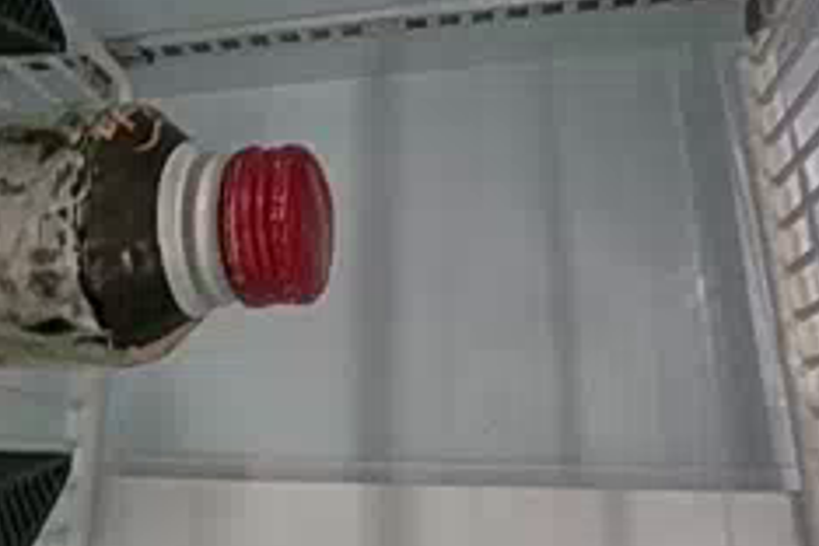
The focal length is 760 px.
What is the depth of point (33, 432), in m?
0.304
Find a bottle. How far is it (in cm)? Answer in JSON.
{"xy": [8, 246], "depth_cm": 16.2}
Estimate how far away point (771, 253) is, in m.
0.278
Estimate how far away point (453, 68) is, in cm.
34.2
